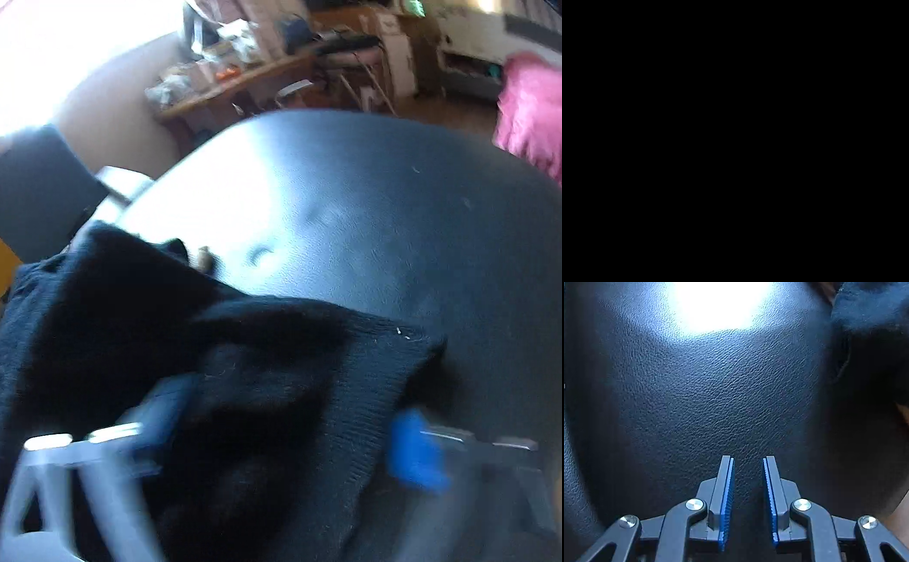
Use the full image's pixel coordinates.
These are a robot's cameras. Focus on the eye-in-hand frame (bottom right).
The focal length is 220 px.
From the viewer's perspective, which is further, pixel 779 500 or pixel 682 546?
pixel 779 500

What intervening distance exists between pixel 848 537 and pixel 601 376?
16.9 cm

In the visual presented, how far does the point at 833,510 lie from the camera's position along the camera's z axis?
0.460 ft

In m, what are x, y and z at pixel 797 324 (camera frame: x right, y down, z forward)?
(0.059, -0.094, 0.193)

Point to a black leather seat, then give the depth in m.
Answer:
(688, 354), 0.154 m

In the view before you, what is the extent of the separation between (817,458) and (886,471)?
8.1 cm

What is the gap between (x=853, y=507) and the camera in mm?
145

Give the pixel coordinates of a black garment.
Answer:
[877, 308]

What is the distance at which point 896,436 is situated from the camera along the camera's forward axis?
7.03 inches

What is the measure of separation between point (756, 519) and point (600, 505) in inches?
3.76

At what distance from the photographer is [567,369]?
12.7 centimetres

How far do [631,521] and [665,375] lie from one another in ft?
0.331

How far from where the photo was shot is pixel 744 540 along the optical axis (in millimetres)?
121

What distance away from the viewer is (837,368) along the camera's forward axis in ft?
0.602

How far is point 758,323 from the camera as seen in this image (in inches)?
7.11

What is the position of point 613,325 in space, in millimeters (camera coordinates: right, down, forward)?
(-103, -76, 147)

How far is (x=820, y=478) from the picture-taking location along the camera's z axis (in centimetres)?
14.6

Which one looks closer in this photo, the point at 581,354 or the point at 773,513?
the point at 773,513
